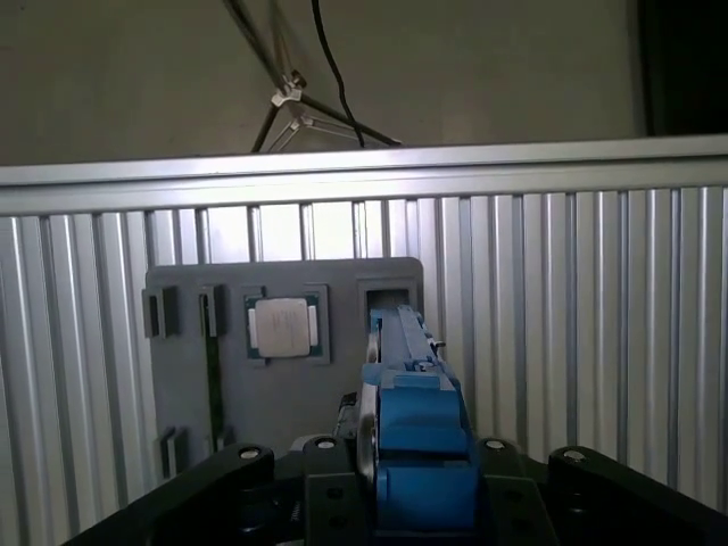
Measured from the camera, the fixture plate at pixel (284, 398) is 33.7 centimetres away.
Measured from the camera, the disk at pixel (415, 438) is 11.0 centimetres away.
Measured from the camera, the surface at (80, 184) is 33.4 centimetres away.
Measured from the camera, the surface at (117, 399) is 34.5 centimetres away.
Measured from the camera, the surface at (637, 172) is 33.7 centimetres away.
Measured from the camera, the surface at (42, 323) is 34.2 centimetres away.
